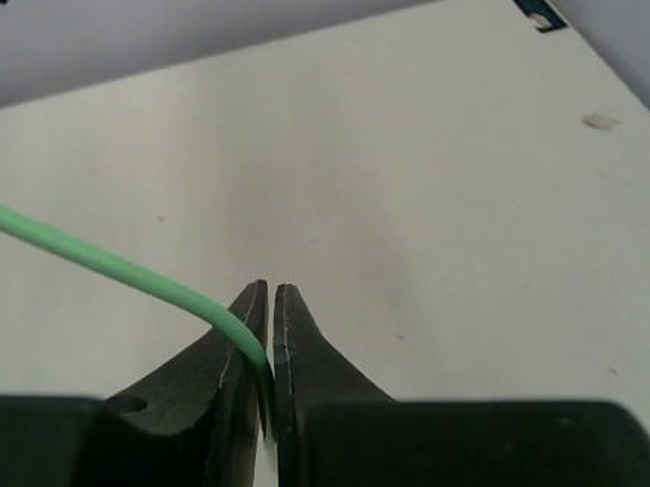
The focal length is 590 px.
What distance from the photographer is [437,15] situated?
0.724 metres

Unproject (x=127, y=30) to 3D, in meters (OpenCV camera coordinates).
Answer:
(-0.245, -0.264, 0.712)

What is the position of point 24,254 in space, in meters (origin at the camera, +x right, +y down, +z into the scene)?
(-0.296, 0.011, 0.564)

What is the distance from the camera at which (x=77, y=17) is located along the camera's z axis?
2.244 ft

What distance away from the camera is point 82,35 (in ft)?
2.301

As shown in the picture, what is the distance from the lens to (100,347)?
19.33 inches

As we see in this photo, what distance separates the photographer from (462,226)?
20.72 inches

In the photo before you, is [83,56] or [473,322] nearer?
[473,322]

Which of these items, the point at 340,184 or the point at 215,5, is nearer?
the point at 340,184

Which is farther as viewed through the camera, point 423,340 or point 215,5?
point 215,5

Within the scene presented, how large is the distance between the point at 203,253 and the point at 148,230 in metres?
0.068

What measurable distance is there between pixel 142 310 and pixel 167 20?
394 millimetres

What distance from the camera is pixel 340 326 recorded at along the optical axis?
47.8cm

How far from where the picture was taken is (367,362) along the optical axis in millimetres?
458

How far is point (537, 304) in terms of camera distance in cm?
47.2

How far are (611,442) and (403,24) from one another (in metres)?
0.745

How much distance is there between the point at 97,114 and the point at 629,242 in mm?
575

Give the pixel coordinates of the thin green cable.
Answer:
(41,238)
